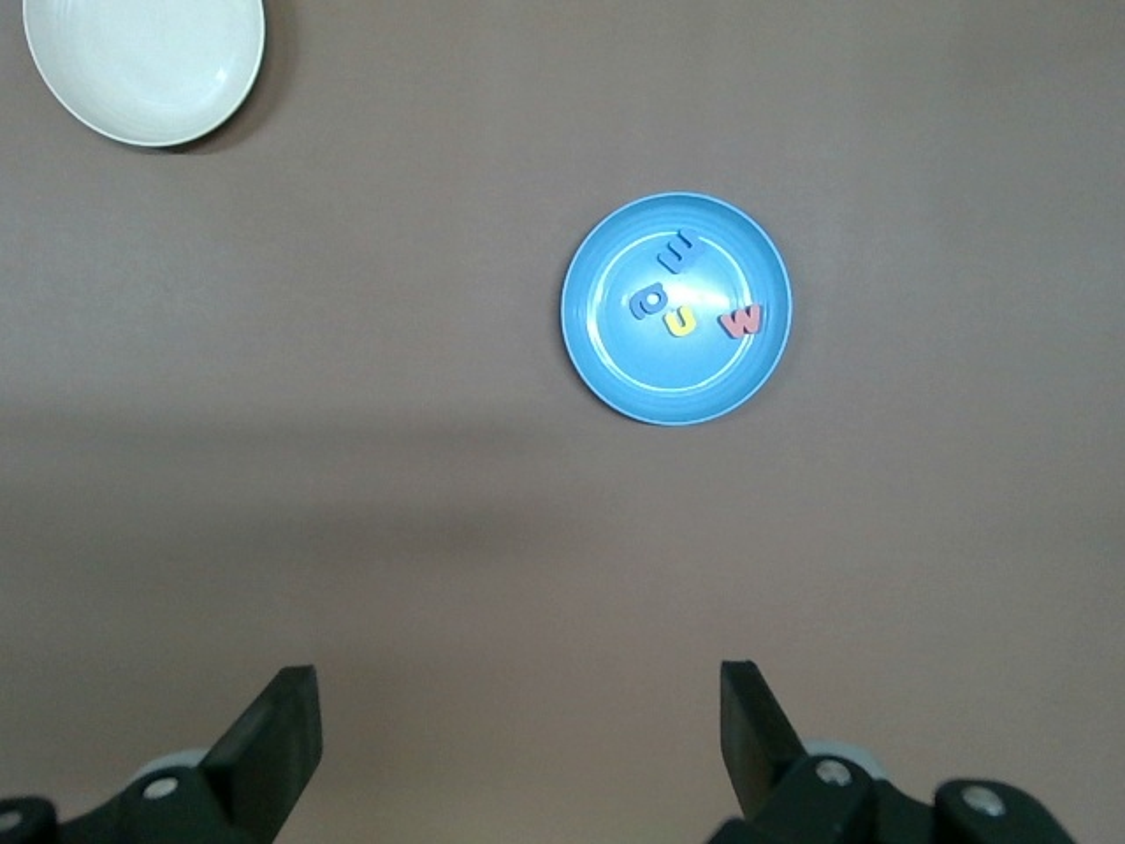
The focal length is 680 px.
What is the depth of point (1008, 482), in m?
0.617
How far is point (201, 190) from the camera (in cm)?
59.9
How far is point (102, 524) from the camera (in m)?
0.633
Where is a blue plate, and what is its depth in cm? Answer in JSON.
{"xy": [677, 299], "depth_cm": 59.6}
